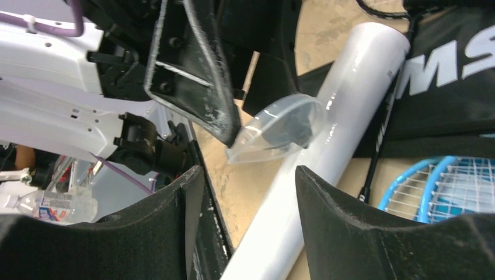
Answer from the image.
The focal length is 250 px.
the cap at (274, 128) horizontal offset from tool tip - right by 13 millimetres
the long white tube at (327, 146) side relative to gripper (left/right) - right
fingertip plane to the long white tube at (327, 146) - 79 millimetres
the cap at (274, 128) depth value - 128 millimetres
